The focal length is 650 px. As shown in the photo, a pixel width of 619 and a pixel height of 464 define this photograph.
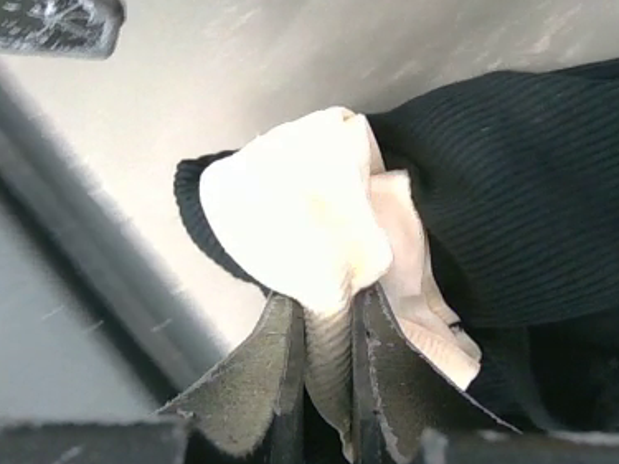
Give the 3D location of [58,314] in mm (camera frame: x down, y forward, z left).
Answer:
(28, 230, 87)

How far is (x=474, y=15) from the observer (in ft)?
0.461

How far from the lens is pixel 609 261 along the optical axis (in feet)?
0.382

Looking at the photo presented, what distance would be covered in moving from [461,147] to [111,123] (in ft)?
0.378

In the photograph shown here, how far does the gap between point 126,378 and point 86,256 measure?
4.4 cm

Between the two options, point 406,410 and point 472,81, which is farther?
point 472,81

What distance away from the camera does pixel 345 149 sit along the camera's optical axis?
0.423 ft

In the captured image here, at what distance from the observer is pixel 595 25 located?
0.425 ft

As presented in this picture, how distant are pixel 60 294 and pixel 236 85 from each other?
4.13 inches

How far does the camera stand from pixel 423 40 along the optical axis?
14.8 cm

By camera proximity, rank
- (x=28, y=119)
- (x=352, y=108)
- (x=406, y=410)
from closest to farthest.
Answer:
(x=406, y=410), (x=352, y=108), (x=28, y=119)

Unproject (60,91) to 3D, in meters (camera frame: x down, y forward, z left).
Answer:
(-0.044, 0.206, 0.078)

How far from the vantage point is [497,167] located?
0.126m

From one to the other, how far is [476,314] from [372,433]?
69 mm

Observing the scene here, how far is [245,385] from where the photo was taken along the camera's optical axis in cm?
8.9

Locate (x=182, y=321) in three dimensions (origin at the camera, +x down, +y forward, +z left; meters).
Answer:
(0.029, 0.215, 0.041)

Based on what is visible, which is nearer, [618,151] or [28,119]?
[618,151]

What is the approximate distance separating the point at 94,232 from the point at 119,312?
0.094 ft

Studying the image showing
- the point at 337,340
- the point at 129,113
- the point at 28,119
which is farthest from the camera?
the point at 28,119

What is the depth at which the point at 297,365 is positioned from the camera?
98 millimetres

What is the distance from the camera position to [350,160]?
12.9cm

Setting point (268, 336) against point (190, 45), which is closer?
point (268, 336)

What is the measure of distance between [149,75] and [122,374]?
101mm
